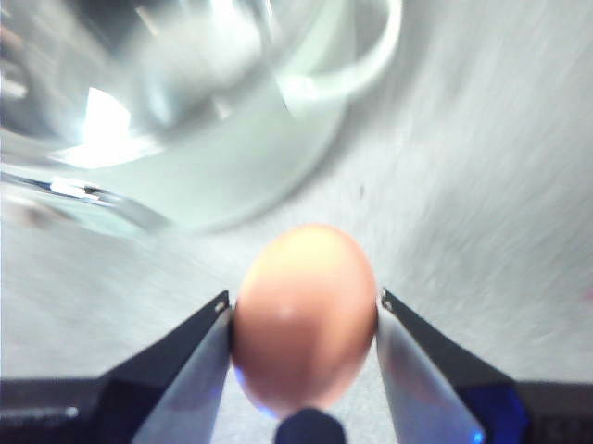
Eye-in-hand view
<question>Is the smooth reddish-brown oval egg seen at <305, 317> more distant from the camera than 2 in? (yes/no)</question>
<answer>yes</answer>
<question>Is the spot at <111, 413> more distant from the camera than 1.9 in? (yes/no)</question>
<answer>yes</answer>
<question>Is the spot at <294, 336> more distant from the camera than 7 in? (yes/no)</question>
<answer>no</answer>
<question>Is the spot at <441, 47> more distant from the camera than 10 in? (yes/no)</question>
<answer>yes</answer>
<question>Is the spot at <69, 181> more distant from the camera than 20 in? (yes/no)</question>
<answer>no</answer>
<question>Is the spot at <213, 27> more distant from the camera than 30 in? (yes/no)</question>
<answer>no</answer>
